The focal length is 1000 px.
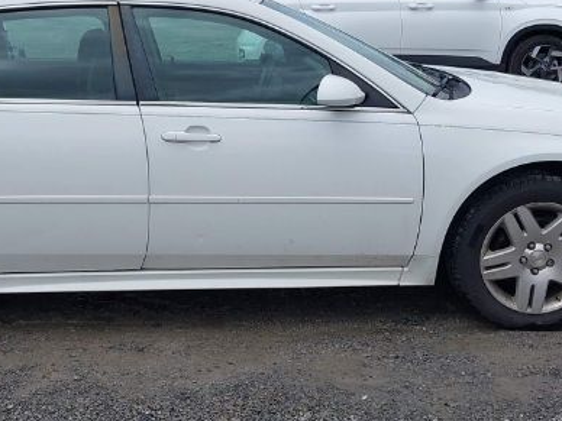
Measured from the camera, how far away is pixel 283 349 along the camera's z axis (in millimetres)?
4433

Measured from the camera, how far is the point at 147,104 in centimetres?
430

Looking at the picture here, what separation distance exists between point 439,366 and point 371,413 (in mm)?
565

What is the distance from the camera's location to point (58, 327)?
4.64 meters

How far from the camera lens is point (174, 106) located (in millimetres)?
4311

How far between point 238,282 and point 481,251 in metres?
1.08

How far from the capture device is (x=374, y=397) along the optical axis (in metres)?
3.98

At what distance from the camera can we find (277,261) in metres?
4.47

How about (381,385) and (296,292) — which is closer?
(381,385)

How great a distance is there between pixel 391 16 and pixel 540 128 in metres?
6.54

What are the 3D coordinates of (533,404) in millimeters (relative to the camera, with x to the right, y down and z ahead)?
(946, 731, 3965)

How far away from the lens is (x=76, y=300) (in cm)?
500

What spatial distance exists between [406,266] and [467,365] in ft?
1.69

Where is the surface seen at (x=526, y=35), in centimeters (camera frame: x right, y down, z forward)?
(259, -188, 1096)

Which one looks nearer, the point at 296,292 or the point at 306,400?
the point at 306,400

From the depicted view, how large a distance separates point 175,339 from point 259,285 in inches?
17.8

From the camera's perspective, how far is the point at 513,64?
11012mm

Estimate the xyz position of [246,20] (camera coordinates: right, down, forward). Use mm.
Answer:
(-152, -850, 4447)

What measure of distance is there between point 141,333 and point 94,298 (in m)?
0.55

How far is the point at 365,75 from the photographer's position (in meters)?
4.47
